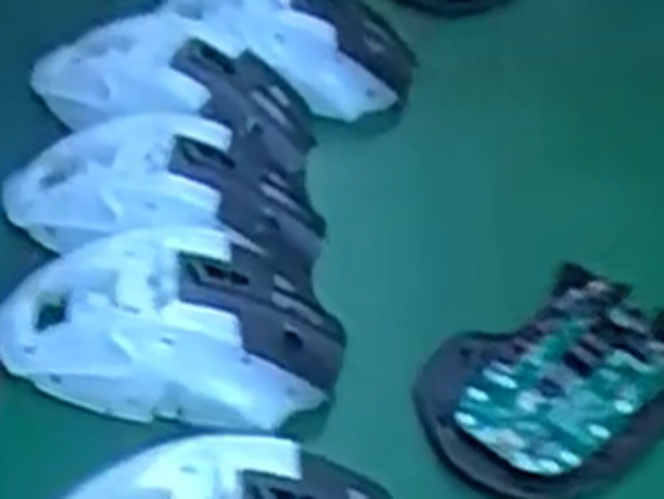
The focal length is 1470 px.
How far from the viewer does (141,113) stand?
1.832 ft

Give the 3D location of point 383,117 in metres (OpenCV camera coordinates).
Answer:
(0.022, -0.057, 0.650)

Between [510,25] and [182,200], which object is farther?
[510,25]

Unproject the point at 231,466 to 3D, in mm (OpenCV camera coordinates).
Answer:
(-29, 63, 424)

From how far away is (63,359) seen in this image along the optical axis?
1.541 ft

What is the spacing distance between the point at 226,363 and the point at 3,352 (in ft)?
0.242

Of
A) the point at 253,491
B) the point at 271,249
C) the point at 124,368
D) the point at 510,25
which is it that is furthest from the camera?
the point at 510,25

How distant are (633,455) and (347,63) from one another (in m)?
0.211

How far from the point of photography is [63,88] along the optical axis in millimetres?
581

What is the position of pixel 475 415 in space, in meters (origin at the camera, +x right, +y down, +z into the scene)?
(0.048, 0.056, 0.500)

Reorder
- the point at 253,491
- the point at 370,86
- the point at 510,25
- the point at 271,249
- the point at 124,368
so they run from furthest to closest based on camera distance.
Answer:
the point at 510,25 > the point at 370,86 > the point at 271,249 > the point at 124,368 > the point at 253,491

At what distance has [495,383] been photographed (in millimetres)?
509

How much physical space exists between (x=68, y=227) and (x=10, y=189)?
31 millimetres

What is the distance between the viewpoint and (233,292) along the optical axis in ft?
1.599

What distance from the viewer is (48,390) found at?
472 mm

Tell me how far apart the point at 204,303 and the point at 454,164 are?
213 mm

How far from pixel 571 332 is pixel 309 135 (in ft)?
0.446

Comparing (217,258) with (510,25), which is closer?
(217,258)

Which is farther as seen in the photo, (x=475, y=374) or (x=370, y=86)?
(x=370, y=86)

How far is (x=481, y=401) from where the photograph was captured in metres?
0.503

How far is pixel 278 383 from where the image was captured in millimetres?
481

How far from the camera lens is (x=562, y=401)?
0.518 metres

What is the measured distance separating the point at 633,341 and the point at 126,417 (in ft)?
0.632
